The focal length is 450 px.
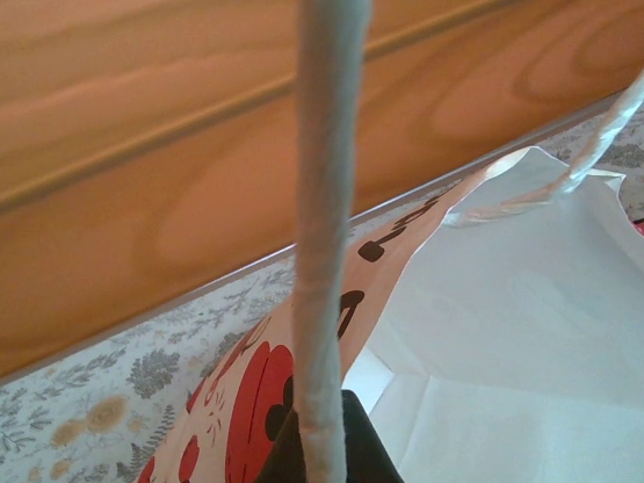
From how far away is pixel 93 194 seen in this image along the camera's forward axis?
19.35 inches

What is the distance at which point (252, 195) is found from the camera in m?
0.56

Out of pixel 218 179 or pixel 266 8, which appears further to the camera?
pixel 218 179

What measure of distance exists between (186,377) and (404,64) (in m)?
0.44

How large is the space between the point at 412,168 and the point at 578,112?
27.4 centimetres

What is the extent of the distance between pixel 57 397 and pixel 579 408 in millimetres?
493

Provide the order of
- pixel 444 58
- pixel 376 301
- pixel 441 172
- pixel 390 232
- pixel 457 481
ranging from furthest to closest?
pixel 441 172
pixel 444 58
pixel 457 481
pixel 390 232
pixel 376 301

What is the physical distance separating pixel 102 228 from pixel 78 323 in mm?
137

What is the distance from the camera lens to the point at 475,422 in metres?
0.23

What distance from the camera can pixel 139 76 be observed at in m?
0.45

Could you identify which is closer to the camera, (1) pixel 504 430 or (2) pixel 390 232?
(2) pixel 390 232

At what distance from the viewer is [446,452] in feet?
0.74

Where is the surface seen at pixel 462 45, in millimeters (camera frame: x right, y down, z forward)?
(176, -245, 575)

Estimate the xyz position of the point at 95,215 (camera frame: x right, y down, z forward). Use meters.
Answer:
(-0.253, -0.029, 0.503)

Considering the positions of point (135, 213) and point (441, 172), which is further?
point (441, 172)

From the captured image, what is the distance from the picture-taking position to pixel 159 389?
1.480 ft

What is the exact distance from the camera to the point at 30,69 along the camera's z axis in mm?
415

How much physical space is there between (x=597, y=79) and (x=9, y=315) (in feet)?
2.83

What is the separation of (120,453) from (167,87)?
359 millimetres

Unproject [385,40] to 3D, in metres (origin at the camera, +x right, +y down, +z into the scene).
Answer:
(0.074, -0.235, 0.534)

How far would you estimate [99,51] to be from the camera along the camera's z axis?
429 millimetres

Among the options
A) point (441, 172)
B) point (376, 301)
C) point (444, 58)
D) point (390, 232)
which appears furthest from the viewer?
point (441, 172)

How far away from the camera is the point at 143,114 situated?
0.47 metres
